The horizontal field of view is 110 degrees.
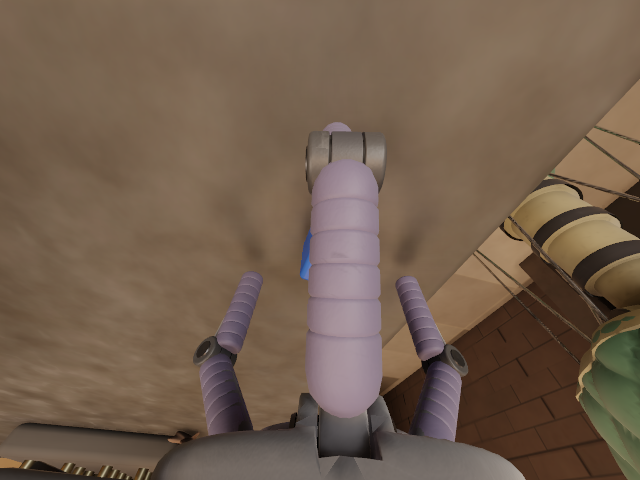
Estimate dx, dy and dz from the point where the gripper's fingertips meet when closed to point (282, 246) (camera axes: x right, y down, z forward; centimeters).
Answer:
(-3.1, 0.1, 1.7)

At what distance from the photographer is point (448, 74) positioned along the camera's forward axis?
0.090m

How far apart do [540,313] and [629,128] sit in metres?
0.972

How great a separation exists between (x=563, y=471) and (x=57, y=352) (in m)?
1.935

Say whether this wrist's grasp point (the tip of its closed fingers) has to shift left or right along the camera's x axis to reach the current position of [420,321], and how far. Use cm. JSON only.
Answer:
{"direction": "right", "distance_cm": 4.6}

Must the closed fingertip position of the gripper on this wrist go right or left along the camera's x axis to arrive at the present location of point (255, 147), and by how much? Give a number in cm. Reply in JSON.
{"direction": "left", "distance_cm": 3.8}

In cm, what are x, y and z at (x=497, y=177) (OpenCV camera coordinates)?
(9.1, -3.2, 11.6)

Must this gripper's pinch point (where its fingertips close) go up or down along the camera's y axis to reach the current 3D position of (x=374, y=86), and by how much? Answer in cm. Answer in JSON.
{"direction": "up", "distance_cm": 6.6}

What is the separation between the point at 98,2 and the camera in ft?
0.263

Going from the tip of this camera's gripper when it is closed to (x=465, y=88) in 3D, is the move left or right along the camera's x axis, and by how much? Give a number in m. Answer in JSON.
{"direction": "right", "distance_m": 0.054}

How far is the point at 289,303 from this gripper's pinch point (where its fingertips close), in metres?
0.081

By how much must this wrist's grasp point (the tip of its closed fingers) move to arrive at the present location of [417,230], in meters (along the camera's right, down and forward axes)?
(0.053, -0.009, 0.007)

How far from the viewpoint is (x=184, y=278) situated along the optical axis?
17.0cm

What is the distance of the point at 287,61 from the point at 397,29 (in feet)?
0.138

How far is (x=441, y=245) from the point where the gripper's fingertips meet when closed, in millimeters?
73

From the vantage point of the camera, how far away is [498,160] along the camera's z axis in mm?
111

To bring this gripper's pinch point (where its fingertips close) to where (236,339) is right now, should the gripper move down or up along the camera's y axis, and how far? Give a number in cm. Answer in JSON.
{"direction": "down", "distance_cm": 4.6}

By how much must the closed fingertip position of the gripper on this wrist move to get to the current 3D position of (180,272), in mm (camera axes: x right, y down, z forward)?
(-109, 21, 35)

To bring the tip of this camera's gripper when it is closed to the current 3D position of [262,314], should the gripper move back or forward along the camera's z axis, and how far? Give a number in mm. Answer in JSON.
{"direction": "forward", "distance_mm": 66}

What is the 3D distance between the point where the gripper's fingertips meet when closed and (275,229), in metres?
0.036
